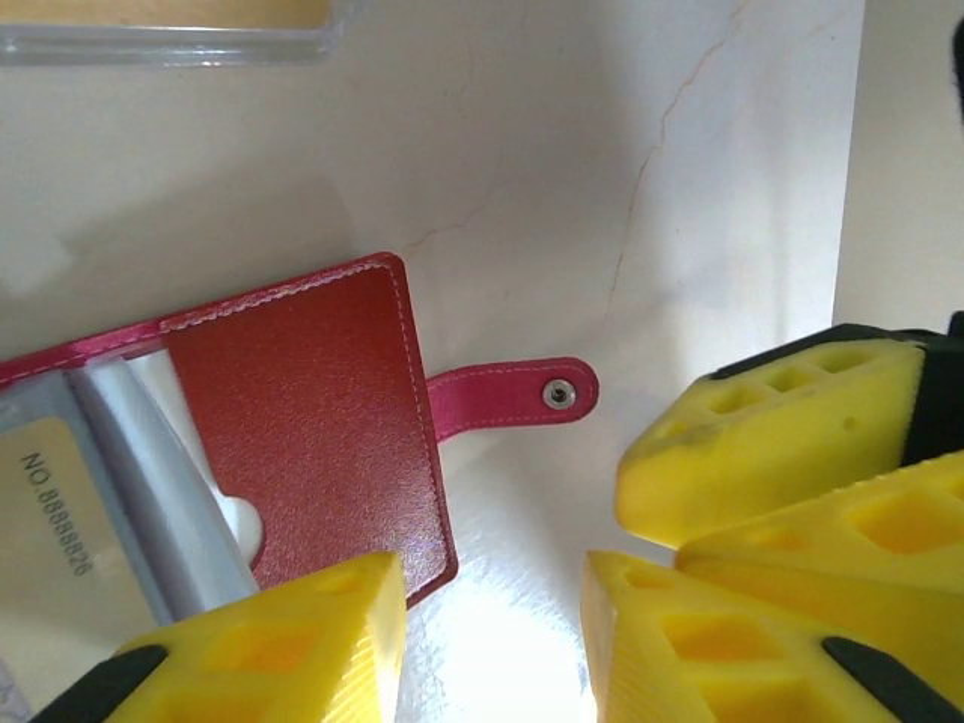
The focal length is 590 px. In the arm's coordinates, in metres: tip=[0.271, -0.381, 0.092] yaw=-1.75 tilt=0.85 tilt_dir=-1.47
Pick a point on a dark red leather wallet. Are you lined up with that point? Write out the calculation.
Dark red leather wallet: at (312, 405)
Where the gripper would land, going straight down: (283, 470)
Error right in the picture ≈ 0.009 m
Error up in the picture ≈ 0.014 m
Picture right, in the arm's axes = (cos(yaw), sin(yaw)) = (cos(-1.75), sin(-1.75)) = (-0.178, -0.984)
Picture up, in the arm's axes = (-sin(yaw), cos(yaw)) = (0.984, -0.178)
Move = error right * picture right + error up * picture up = 0.009 * (-0.178, -0.984) + 0.014 * (0.984, -0.178) = (0.012, -0.011) m
Target = tip + move = (0.271, -0.381) + (0.012, -0.011) = (0.283, -0.392) m
Length of the move = sqrt(0.012^2 + (-0.011)^2) = 0.016 m
Lined up (within 0.02 m)? 0.016 < 0.02, so yes
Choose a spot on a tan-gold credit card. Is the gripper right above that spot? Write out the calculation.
Tan-gold credit card: at (71, 594)
Where the gripper would land, going straight down: (283, 470)
Error right in the picture ≈ -0.044 m
Error up in the picture ≈ -0.007 m
Picture right, in the arm's axes = (cos(yaw), sin(yaw)) = (cos(-1.75), sin(-1.75)) = (-0.178, -0.984)
Picture up, in the arm's axes = (-sin(yaw), cos(yaw)) = (0.984, -0.178)
Move = error right * picture right + error up * picture up = -0.044 * (-0.178, -0.984) + (-0.007) * (0.984, -0.178) = (0.001, 0.045) m
Target = tip + move = (0.271, -0.381) + (0.001, 0.045) = (0.272, -0.336) m
Length of the move = sqrt(0.001^2 + 0.045^2) = 0.045 m
Lined up (within 0.02 m)? 0.045 >= 0.02, so no
